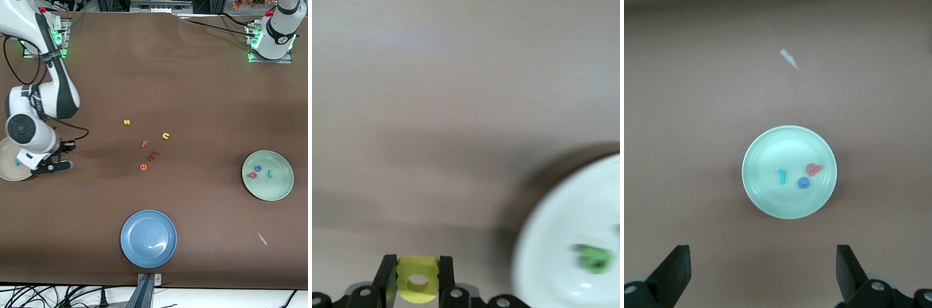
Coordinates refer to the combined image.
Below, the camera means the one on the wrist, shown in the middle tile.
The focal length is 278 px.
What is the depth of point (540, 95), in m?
0.21
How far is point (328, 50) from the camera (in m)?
0.20
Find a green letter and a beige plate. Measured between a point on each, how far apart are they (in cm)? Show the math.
Green letter: pixel (594, 258), depth ≈ 24.5 cm
Beige plate: pixel (564, 286), depth ≈ 26.0 cm
Gap across the image ≈ 3.6 cm
Depth gap = 26.0 - 24.5 = 1.5 cm
Distance = √(gap across the image² + depth gap²) = √(3.6² + 1.5²) = 3.9 cm
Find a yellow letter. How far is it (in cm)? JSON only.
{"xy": [417, 279], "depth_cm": 15.7}
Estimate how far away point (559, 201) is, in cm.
22.7
